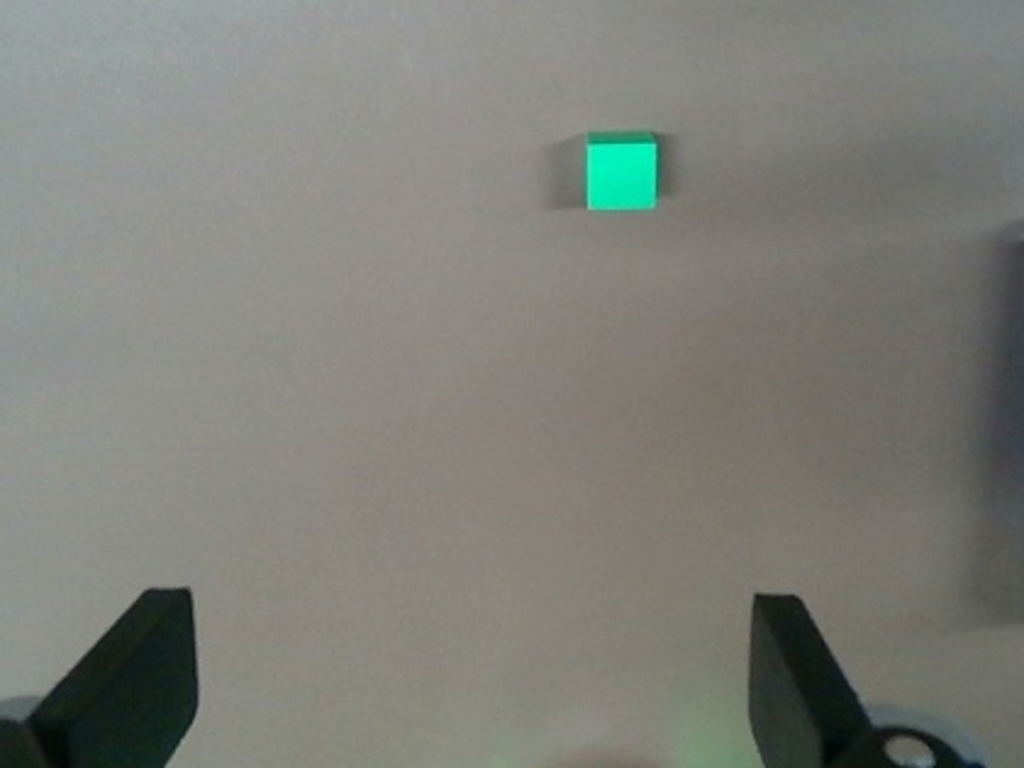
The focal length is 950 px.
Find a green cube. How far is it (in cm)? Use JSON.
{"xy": [620, 159], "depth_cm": 49.9}
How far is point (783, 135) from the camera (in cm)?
51.8
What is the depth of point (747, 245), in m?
0.54
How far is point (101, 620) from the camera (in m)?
0.62
